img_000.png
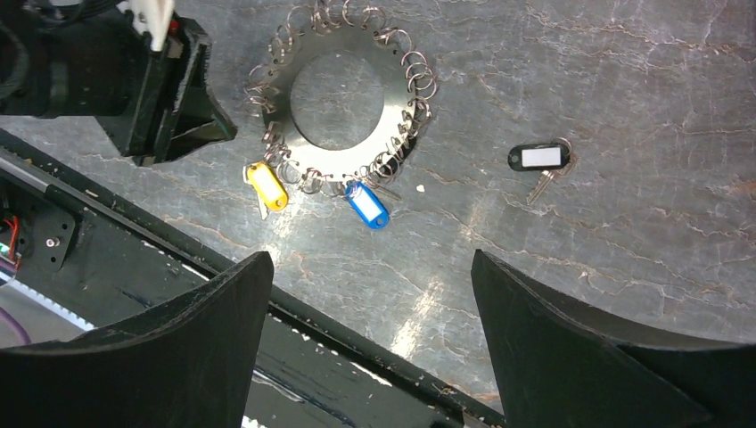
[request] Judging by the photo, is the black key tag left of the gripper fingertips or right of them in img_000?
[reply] right
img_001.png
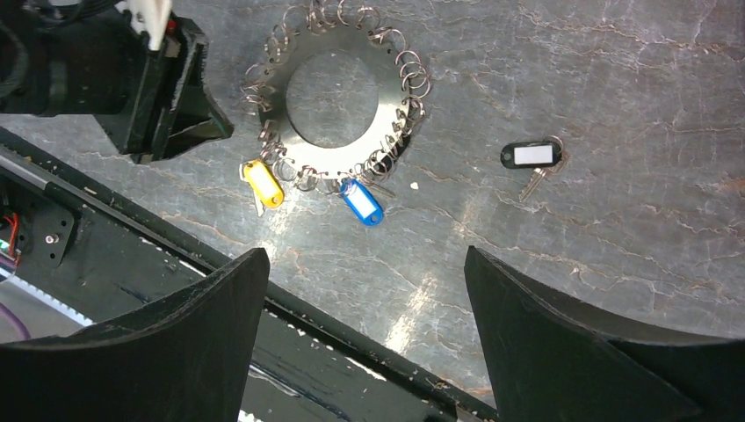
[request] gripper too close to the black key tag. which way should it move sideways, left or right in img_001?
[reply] left
